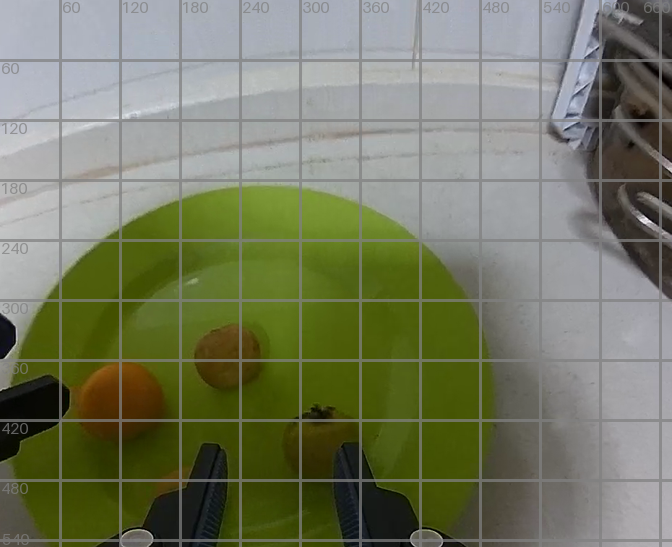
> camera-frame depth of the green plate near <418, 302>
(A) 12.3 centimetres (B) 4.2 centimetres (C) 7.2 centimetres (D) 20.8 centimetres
D
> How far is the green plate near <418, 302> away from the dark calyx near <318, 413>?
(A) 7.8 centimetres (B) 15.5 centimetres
A
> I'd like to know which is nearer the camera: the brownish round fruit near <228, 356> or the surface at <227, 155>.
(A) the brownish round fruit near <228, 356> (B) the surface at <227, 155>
A
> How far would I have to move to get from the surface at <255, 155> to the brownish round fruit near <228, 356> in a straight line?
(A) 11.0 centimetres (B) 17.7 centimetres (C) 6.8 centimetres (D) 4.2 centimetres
B
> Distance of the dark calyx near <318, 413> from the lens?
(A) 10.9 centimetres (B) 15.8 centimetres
B
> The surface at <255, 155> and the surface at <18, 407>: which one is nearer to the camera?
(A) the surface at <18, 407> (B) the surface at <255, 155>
A
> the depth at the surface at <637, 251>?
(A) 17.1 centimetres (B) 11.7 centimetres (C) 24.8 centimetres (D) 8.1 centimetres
C
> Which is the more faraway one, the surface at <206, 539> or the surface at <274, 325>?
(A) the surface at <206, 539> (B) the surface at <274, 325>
B
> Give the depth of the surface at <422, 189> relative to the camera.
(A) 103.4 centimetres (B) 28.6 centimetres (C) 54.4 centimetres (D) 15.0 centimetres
B
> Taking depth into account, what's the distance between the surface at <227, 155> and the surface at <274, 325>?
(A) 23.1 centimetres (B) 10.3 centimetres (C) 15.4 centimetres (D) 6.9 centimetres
C
